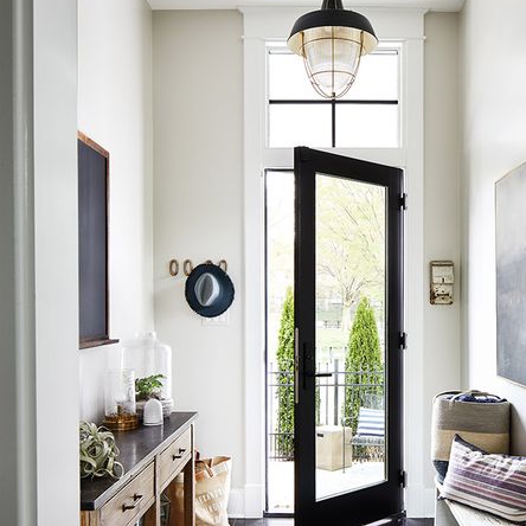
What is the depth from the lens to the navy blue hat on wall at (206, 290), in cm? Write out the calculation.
Edge pixels: (209, 261), (209, 319)
Actual span across the view ≈ 34.8 cm
Span in pixels = 319 - 261 = 58 px
Focal length ≈ 800 px
Depth = focal length * actual span / span in pixels = 800 * 34.8 / 58 = 480.0 cm
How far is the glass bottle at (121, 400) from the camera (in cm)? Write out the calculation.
Edge pixels: (121, 368), (120, 431)
Actual span across the view ≈ 29.2 cm
Span in pixels = sqrt((121 - 120)^2 + (431 - 368)^2) = 63 px
Depth = focal length * actual span / span in pixels = 800 * 29.2 / 63 = 370.8 cm
